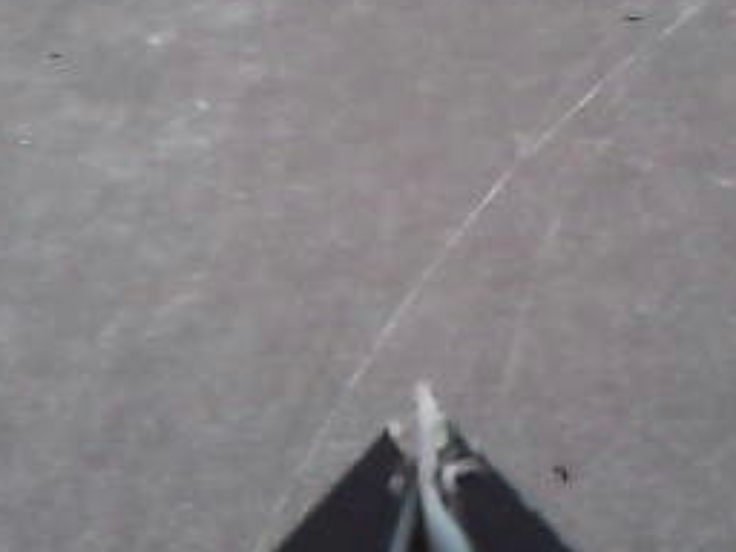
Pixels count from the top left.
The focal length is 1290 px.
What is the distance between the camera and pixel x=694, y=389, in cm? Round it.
32 centimeters, roughly.

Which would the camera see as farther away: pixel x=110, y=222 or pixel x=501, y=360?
Pixel x=110, y=222 is the farther one.

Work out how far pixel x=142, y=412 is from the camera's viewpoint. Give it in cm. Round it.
The depth is 33 centimeters.

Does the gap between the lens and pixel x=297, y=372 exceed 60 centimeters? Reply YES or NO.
NO.

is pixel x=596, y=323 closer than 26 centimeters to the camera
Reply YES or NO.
NO.

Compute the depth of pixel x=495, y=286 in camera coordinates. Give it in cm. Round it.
36 centimeters.

